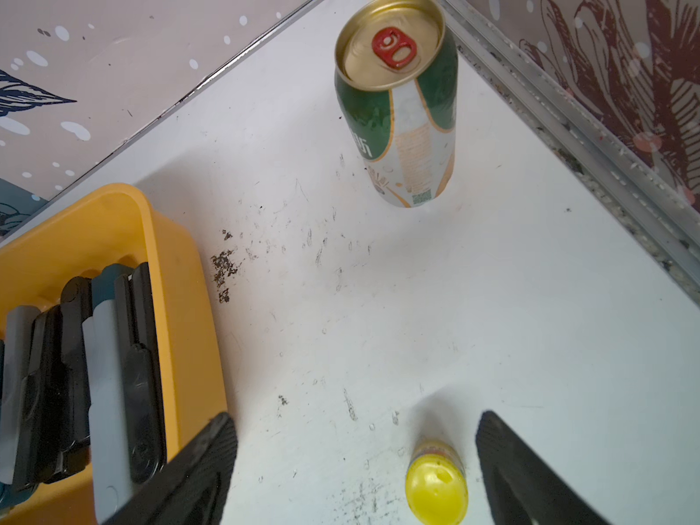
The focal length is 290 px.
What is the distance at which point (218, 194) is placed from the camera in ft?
1.002

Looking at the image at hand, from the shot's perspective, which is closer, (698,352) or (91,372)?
(698,352)

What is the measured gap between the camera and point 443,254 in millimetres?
223

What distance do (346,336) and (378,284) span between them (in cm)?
4.5

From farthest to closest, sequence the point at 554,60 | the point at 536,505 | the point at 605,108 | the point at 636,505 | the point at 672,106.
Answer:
the point at 554,60 → the point at 605,108 → the point at 672,106 → the point at 636,505 → the point at 536,505

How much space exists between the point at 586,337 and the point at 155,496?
0.738 feet

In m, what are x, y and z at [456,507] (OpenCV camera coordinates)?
(0.056, 0.119, 0.154)

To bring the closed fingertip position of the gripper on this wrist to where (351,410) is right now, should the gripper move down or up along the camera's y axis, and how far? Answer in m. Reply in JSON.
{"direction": "down", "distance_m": 0.050}

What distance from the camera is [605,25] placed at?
0.203 m

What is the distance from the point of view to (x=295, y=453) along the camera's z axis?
218 mm

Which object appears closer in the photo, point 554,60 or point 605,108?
point 605,108

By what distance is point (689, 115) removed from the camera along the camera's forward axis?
0.610ft

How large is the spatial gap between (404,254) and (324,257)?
0.222ft

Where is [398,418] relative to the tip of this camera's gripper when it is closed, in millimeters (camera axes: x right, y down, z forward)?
(31, 50, 108)

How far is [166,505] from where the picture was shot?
0.213 ft

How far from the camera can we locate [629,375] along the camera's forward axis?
17.3cm

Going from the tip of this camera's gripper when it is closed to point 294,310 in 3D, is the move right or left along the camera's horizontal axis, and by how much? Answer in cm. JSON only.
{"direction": "left", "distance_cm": 4.9}

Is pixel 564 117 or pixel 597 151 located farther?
pixel 564 117

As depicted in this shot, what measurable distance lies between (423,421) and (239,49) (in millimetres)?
440

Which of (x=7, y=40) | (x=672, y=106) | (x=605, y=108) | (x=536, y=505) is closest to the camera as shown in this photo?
(x=536, y=505)

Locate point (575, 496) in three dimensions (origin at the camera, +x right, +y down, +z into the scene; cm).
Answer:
(4.8, 4.7, 6.2)

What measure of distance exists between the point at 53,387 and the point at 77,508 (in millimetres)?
96

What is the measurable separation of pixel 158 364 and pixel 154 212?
104 mm

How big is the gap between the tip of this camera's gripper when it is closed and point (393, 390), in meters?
0.122

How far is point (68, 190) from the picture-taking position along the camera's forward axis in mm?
412

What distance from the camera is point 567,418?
177 mm

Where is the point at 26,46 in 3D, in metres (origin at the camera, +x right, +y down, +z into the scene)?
(-0.326, -0.203, 0.302)
